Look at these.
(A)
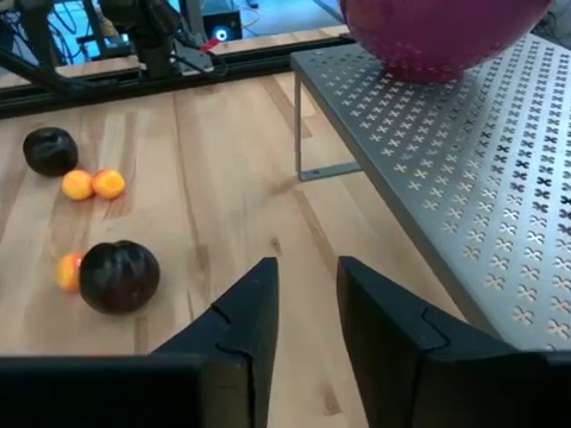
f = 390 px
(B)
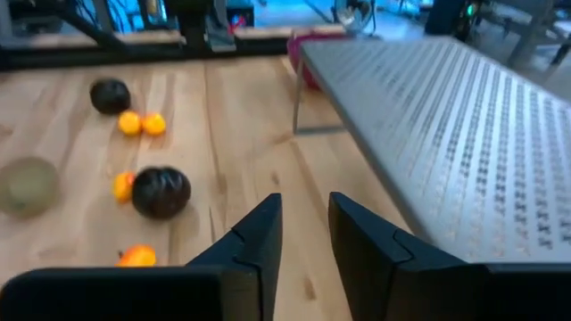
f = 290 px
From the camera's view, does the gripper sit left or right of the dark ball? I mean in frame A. Right.
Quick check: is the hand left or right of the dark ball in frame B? Right.
